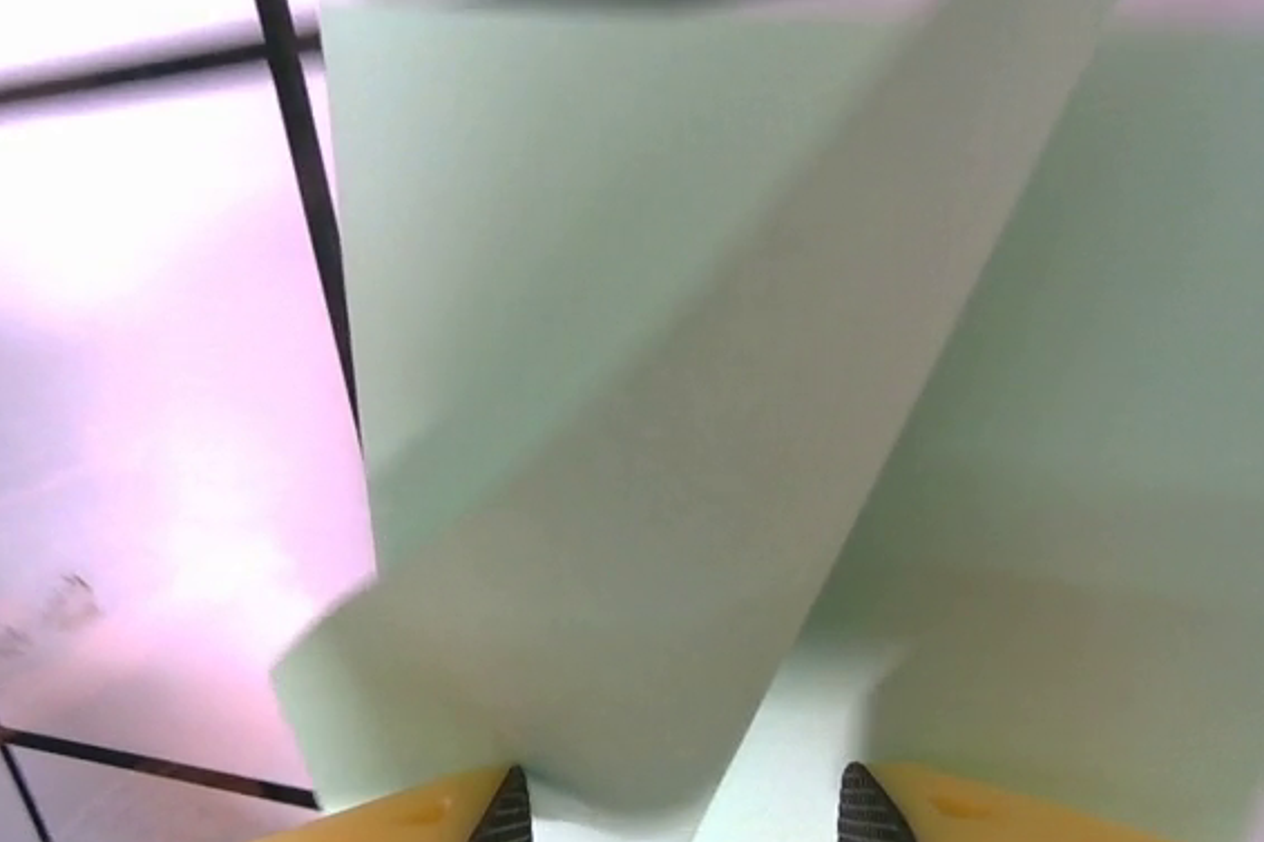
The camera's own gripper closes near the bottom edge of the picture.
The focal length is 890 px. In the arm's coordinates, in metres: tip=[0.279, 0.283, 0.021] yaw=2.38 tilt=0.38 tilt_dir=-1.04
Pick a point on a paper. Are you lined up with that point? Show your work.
Paper: pixel (657, 304)
Where the gripper would land: (720, 748)
Offset right in the image ≈ -0.005 m
Offset up in the image ≈ 0.052 m
Image right, in the arm's axes = (cos(yaw), sin(yaw)) = (cos(2.38), sin(2.38)) = (-0.724, 0.690)
Image up, in the arm's axes = (-sin(yaw), cos(yaw)) = (-0.690, -0.724)
Move = offset right · image right + offset up · image up = -0.005 · (-0.724, 0.690) + 0.052 · (-0.690, -0.724) = (-0.032, -0.041) m
New position = tip + move = (0.279, 0.283) + (-0.032, -0.041) = (0.247, 0.242) m
Distance to move = √((-0.032)² + (-0.041)²) = 0.052 m
Lined up (within 0.02 m)? 0.052 ≥ 0.02, so no
